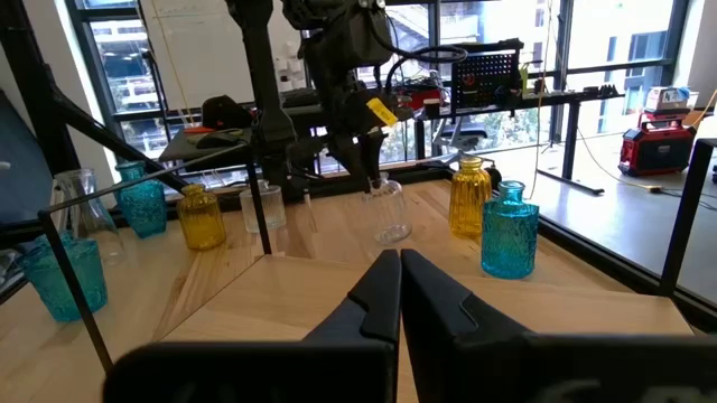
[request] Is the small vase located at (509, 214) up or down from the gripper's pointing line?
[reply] The gripper should go down.
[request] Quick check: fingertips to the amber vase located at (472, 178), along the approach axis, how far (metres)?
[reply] Roughly 0.41m ahead of the tips.
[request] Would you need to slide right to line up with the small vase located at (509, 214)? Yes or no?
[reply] Yes.
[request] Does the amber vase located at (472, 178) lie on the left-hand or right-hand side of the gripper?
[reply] Right, that's it.
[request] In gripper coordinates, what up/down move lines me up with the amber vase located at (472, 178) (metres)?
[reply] Go 0.10m down.
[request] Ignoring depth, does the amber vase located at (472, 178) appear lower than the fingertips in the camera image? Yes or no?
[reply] No.
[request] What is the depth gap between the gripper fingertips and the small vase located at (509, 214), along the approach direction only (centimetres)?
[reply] 29cm more.
